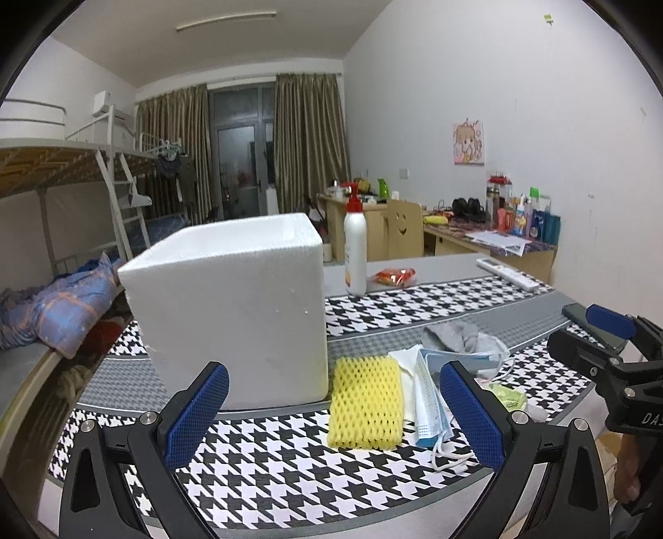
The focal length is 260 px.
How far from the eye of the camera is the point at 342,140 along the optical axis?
3.443 m

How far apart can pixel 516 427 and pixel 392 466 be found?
0.498 ft

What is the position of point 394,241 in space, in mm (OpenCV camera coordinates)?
(347, -273, 1421)

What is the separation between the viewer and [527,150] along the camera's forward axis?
2.963 ft

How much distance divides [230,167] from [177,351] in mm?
3997

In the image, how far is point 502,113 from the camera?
0.963m

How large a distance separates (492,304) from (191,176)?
12.460 ft

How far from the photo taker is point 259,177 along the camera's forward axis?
140.23 inches

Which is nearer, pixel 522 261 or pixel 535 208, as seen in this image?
pixel 522 261

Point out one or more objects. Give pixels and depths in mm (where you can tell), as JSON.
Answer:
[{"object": "white foam box", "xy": [232, 307], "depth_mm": 181}, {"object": "yellow foam net", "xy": [366, 402]}, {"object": "houndstooth table cloth", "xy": [290, 452], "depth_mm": 187}, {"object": "grey sock", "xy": [456, 334], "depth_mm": 292}, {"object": "white pump bottle", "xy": [355, 253], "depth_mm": 431}]

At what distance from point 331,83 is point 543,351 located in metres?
4.318

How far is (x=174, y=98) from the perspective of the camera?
8.141 feet

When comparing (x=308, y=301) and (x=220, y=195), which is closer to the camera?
(x=308, y=301)

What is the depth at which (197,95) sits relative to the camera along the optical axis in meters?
2.582

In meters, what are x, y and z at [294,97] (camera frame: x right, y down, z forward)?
(-0.593, -2.880, 3.017)

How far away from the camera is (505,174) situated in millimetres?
1116

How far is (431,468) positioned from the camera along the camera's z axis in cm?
16.1

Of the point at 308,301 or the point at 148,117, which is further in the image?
the point at 148,117
